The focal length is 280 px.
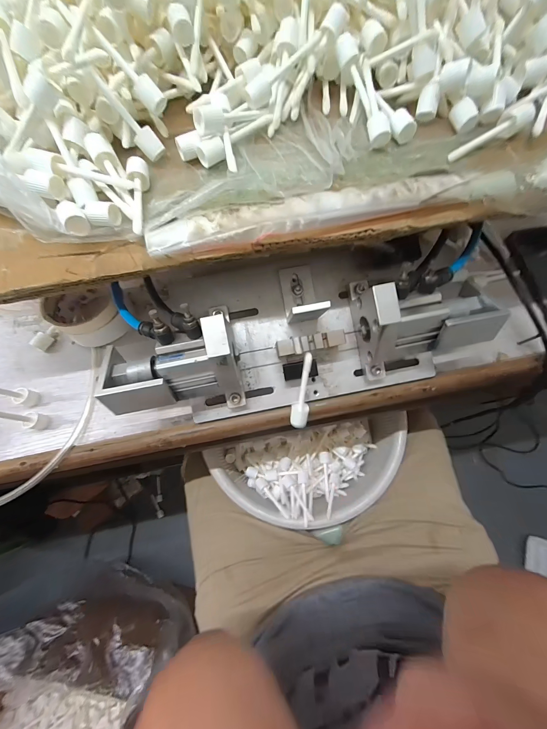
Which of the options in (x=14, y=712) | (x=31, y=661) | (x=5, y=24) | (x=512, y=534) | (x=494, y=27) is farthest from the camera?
(x=512, y=534)

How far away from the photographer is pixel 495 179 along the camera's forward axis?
222 mm

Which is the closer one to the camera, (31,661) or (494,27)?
(494,27)

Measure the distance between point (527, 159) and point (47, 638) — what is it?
0.904 metres

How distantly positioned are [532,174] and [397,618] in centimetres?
42.8

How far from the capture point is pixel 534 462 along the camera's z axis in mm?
951

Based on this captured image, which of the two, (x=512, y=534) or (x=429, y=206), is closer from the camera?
(x=429, y=206)

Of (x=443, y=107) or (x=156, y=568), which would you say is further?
(x=156, y=568)

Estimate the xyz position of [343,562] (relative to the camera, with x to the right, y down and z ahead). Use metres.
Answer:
(0.097, 0.276, 0.384)

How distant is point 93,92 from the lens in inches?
9.31

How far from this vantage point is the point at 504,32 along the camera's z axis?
247mm

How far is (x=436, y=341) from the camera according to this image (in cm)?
27.3

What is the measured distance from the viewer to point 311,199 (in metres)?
0.222

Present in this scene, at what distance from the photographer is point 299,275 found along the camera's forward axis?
308 mm

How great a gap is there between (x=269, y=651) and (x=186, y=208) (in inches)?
17.58

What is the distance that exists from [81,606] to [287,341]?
637mm

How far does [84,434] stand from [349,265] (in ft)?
1.207

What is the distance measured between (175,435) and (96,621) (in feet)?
1.522

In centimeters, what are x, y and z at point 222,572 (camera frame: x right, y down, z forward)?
(-7.1, 29.1, 38.6)

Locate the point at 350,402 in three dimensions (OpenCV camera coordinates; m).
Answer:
(0.090, 0.045, 0.320)

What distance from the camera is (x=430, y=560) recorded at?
0.356 metres

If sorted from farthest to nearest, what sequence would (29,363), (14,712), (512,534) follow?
1. (512,534)
2. (14,712)
3. (29,363)

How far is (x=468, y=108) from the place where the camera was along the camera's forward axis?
244 mm
